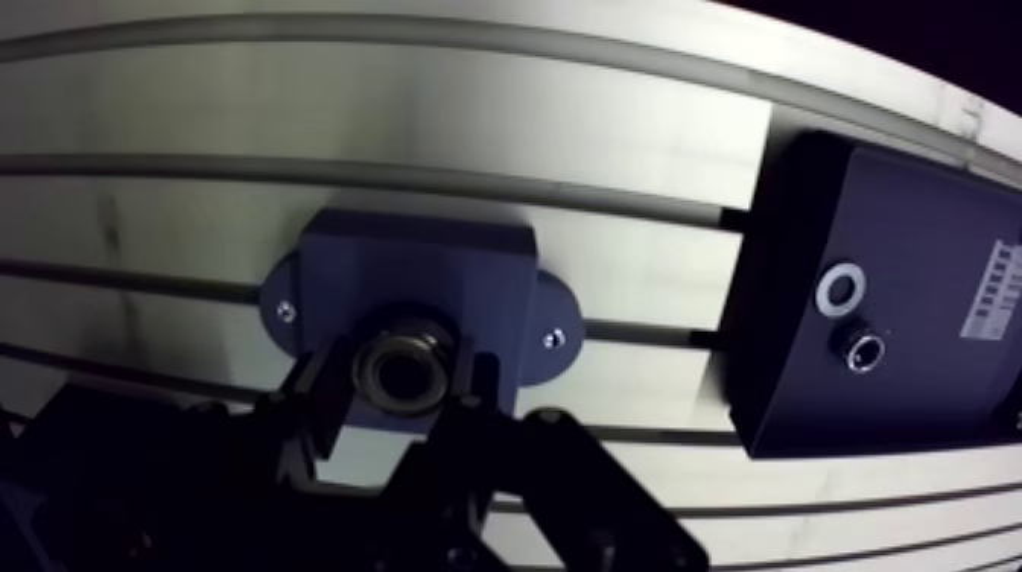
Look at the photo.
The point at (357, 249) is 2.4 centimetres above the table.
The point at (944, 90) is 0.0 centimetres above the table.
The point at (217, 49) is 0.0 centimetres above the table.
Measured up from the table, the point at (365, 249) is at 2.4 centimetres.
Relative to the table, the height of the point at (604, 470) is 10.4 centimetres.
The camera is 18.8 centimetres above the table.
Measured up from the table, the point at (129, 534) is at 12.7 centimetres.
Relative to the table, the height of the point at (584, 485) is 10.9 centimetres.
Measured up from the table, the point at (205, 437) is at 9.7 centimetres.
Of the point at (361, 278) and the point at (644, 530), the point at (361, 278) is lower.
